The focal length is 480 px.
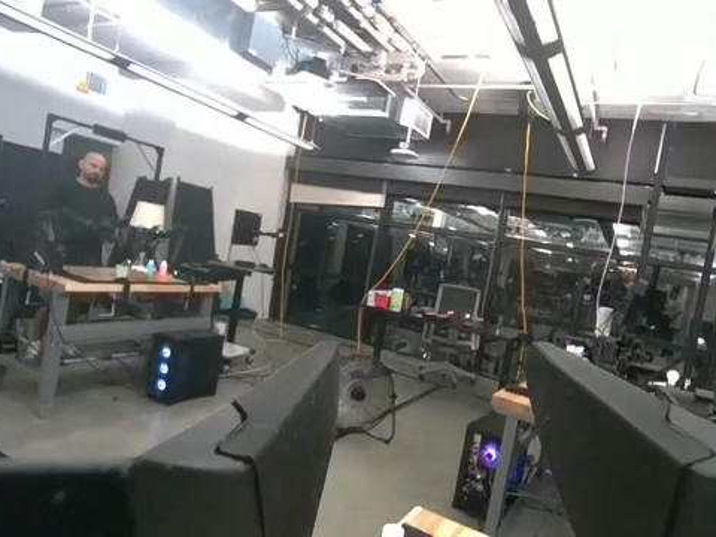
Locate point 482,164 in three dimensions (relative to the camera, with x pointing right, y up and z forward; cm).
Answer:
(131.6, 109.0, 500.1)

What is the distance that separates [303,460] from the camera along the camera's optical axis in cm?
7.5

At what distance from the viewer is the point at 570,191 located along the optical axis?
4.610 meters

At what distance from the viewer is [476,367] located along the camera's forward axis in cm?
497.0

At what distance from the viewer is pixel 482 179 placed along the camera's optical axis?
498.7 centimetres

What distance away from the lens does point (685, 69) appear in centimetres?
339.4

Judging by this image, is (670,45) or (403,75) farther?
(403,75)

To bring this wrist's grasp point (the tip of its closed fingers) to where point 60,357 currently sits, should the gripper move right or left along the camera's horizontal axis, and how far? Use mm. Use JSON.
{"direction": "left", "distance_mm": 1878}

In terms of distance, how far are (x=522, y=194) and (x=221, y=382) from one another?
3.354 m

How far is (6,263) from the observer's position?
11.023 ft

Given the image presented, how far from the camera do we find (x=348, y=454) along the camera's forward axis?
3175mm

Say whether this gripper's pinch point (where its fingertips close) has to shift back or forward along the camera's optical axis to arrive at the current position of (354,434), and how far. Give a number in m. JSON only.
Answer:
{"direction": "forward", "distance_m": 3.384}

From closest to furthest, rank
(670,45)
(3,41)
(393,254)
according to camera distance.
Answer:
(670,45) → (3,41) → (393,254)

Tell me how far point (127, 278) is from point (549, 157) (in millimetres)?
3909

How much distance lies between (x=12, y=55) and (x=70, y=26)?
20.06 inches

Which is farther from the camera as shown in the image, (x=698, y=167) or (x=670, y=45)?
(x=698, y=167)

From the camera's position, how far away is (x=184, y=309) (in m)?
3.863

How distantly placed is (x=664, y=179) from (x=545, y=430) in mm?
5077

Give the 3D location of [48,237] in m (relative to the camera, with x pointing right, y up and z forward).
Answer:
(-2.080, 0.205, 3.432)

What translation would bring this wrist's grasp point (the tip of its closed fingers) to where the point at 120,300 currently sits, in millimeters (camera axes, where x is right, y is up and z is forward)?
(-1658, -204, 3377)

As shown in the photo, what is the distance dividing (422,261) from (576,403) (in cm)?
514.3

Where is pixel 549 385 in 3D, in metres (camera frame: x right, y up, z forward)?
(0.038, -0.023, 0.093)

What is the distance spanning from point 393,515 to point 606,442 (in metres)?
2.751

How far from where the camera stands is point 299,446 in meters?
0.072

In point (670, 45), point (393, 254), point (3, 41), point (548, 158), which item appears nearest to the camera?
point (670, 45)

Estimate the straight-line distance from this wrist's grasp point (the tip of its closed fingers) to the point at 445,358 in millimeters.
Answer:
5218

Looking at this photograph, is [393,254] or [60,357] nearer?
[60,357]
